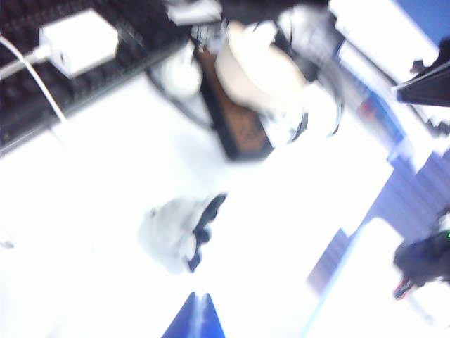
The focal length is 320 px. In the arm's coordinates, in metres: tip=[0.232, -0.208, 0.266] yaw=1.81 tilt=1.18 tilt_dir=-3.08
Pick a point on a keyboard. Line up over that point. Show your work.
Keyboard: pixel (149, 36)
Spot straight below the gripper: below the image
Gap right in the image ~ -0.041 m
Gap up in the image ~ 0.382 m
Image right, in the arm's axes = (cos(yaw), sin(yaw)) = (cos(1.81), sin(1.81)) = (-0.237, 0.972)
Image up, in the arm's axes = (-sin(yaw), cos(yaw)) = (-0.972, -0.237)
Move = gap right * image right + gap up * image up = -0.041 * (-0.237, 0.972) + 0.382 * (-0.972, -0.237) = (-0.362, -0.130) m
New position = tip + move = (0.232, -0.208) + (-0.362, -0.130) = (-0.130, -0.338) m
Distance to move = sqrt((-0.362)**2 + (-0.130)**2) = 0.385 m
Lined up before the move (within 0.02 m)? 0.385 >= 0.02, so no
